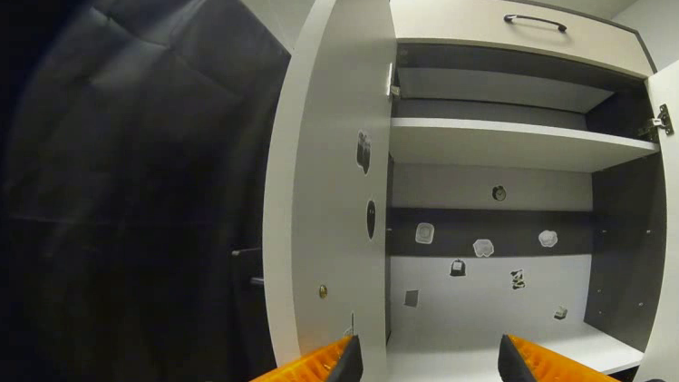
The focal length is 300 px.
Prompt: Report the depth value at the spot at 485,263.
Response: 0.523 m

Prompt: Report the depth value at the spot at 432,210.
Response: 0.568 m

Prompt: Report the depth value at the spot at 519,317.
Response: 0.484 m

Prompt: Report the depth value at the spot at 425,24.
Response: 0.426 m

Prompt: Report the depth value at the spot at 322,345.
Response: 0.138 m

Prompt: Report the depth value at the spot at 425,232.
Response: 0.569 m

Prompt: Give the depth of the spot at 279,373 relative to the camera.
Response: 0.098 m

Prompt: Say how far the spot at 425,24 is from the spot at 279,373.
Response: 0.561 m

